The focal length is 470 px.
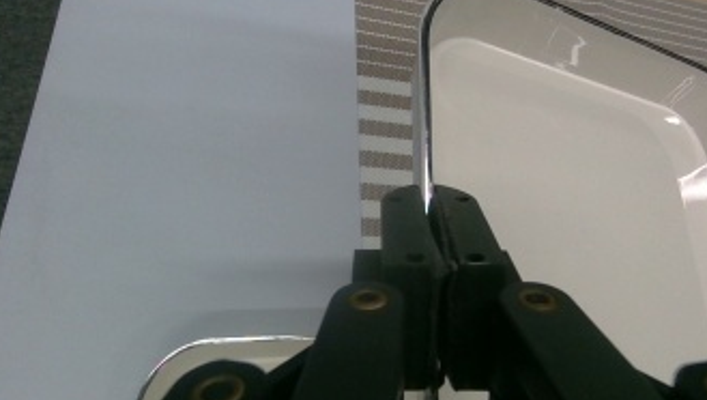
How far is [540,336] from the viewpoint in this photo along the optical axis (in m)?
0.063

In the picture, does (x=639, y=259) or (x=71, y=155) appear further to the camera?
(x=71, y=155)

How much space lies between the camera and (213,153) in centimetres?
27.4

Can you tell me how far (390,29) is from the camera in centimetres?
33.9

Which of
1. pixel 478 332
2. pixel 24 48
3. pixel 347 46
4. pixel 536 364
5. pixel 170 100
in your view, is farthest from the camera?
pixel 24 48

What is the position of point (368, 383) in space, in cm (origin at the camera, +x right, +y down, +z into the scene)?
(0.2, 2.2, 5.6)

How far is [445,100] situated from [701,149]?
0.454 feet

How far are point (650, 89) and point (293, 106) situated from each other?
0.653 ft

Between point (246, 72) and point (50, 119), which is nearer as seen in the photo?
point (50, 119)

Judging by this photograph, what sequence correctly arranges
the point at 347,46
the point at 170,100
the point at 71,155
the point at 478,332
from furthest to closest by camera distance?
the point at 347,46 → the point at 170,100 → the point at 71,155 → the point at 478,332

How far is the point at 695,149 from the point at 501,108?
0.357ft

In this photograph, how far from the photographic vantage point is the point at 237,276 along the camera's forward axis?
253 millimetres

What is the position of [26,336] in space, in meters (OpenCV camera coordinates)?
(-0.149, 0.062, 0.222)

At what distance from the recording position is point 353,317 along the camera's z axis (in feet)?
0.227

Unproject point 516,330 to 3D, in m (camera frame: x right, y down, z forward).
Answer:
(0.024, 0.019, 0.066)

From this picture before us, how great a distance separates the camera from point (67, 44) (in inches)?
10.86

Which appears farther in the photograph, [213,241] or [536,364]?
[213,241]

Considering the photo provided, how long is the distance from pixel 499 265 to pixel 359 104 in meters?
0.244

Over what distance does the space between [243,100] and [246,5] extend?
74mm

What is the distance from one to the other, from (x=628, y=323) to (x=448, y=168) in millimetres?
97

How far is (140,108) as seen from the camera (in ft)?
0.895

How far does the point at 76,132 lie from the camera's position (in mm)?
259

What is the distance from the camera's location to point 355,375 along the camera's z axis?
5.8cm
